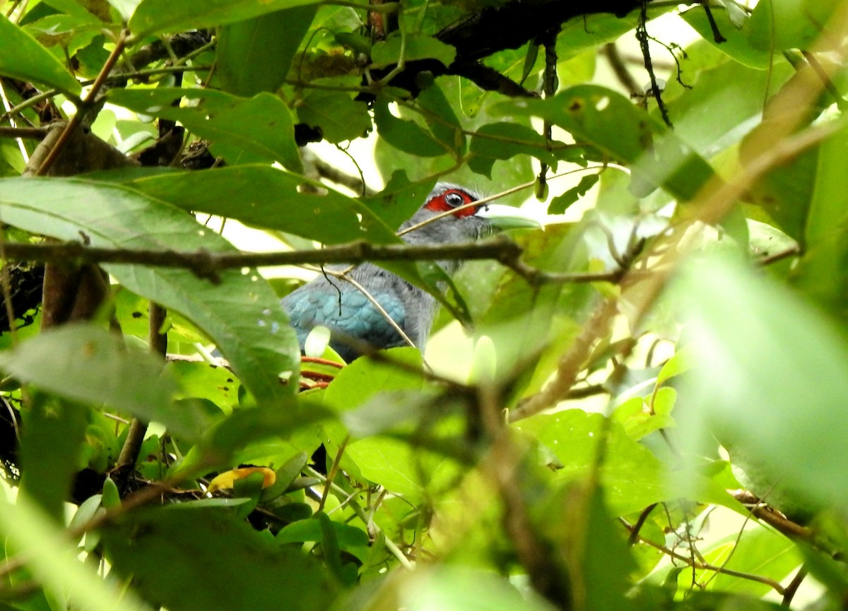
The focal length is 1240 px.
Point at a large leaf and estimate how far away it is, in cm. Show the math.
Position in the image: (268, 203)
Endpoints: (126, 183), (398, 224)
Size in pixels = √((398 − 126)² + (224 − 183)²) = 275 px
Actual size ≈ 12.1 cm
Depth = focal length × actual size / size in pixels = 1240 × 12.1 / 275 = 54.6 cm
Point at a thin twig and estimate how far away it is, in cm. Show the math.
Position in the image: (707, 565)
Endpoints: (618, 520), (784, 590)
Size in pixels = √((784 − 618)² + (590 − 520)²) = 180 px
Actual size ≈ 8.8 cm
Depth = focal length × actual size / size in pixels = 1240 × 8.8 / 180 = 60.6 cm
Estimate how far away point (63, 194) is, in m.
0.526
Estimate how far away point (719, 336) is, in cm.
46.4
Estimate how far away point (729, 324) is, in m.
0.465
